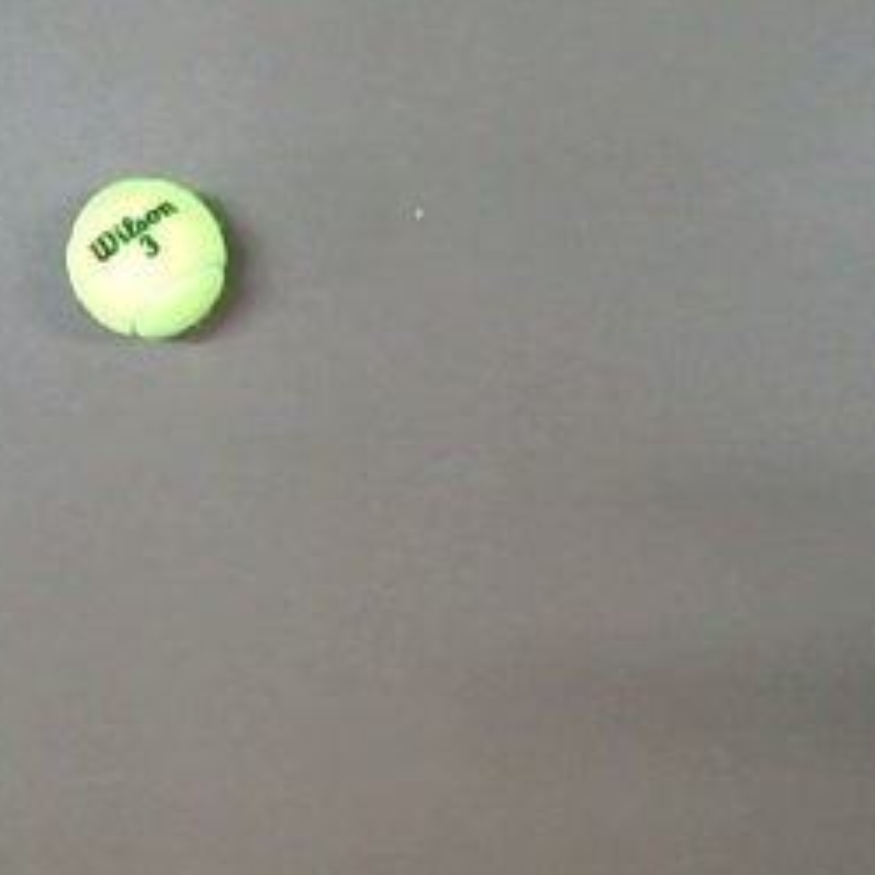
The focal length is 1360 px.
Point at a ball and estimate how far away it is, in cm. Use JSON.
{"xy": [145, 260], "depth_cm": 57.1}
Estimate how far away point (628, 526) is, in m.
0.645
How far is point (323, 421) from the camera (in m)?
0.641
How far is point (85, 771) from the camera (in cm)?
67.7
